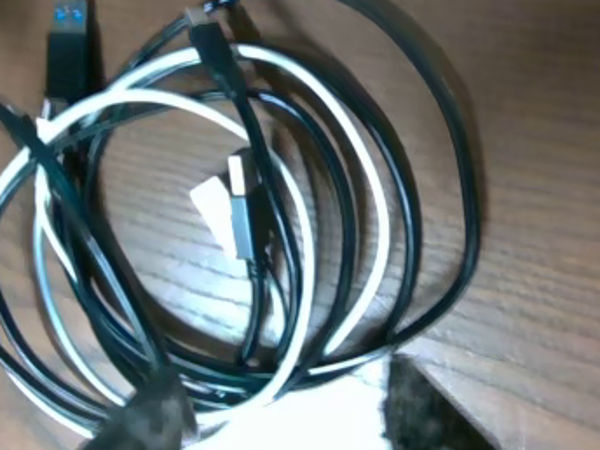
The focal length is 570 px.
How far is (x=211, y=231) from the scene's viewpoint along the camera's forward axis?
0.20 m

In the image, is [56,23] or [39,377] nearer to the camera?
[56,23]

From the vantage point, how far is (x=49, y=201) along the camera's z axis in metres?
0.20

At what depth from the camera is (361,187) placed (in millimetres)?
185

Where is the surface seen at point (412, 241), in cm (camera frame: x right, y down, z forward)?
(3.5, 0.5, 18.1)

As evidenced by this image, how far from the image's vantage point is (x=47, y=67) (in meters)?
0.19

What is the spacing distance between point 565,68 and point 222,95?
104 mm

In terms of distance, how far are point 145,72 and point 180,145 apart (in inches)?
1.08

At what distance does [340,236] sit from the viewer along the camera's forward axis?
0.19 meters

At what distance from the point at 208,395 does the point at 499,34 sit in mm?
148

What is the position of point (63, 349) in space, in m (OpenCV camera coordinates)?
(-0.094, 0.050, 0.220)

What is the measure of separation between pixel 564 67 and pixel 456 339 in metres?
0.09

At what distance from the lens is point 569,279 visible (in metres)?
0.17

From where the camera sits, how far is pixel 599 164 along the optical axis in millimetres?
168

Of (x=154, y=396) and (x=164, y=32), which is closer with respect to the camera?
(x=154, y=396)

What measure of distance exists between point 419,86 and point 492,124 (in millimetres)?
25

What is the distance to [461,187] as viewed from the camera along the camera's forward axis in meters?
0.17

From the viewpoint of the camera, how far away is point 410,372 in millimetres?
189

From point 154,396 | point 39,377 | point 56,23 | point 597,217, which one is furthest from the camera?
point 39,377

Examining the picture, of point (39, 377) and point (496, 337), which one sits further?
point (39, 377)

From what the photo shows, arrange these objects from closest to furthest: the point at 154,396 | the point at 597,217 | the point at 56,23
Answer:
the point at 154,396 < the point at 597,217 < the point at 56,23

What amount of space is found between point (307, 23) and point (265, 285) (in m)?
0.09

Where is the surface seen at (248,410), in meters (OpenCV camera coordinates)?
(-0.017, 0.061, 0.185)
